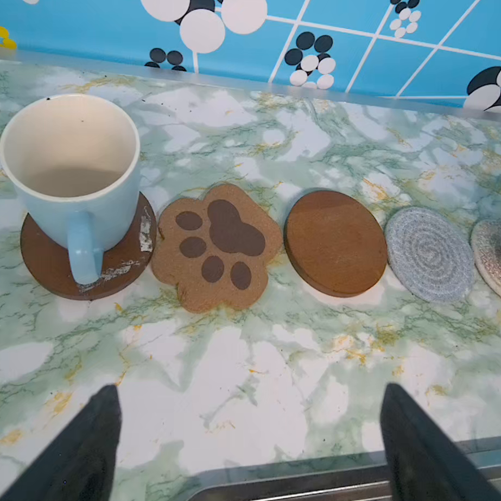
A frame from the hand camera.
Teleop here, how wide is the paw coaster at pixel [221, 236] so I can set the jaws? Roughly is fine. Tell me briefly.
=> roughly 12 cm
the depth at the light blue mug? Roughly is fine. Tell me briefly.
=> Close to 28 cm.
